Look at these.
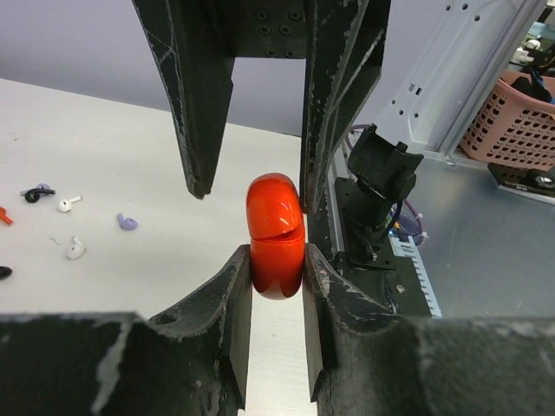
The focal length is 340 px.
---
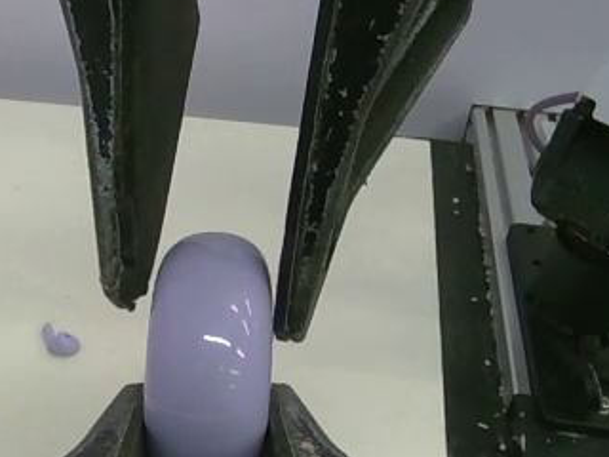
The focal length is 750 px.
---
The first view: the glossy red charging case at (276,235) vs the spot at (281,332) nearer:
the glossy red charging case at (276,235)
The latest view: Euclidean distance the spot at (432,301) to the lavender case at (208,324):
0.425 m
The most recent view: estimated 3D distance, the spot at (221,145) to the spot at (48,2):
0.246 m
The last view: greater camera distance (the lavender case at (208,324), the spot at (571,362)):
the spot at (571,362)
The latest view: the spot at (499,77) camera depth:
0.758 m
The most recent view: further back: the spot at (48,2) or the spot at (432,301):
the spot at (48,2)
